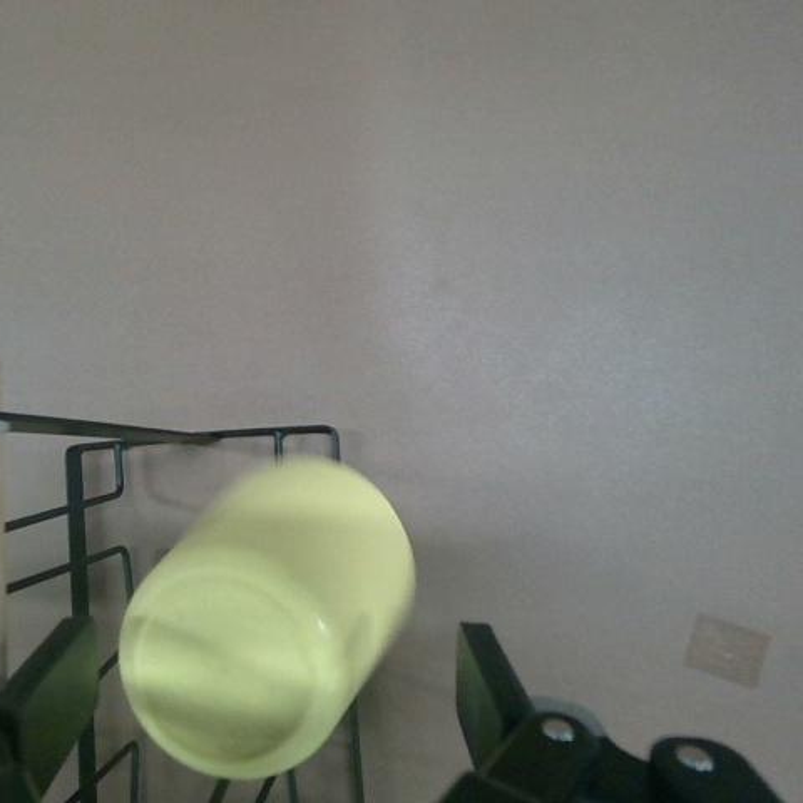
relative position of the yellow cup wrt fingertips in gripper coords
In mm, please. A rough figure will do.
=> Left 2 mm, up 20 mm, back 35 mm.
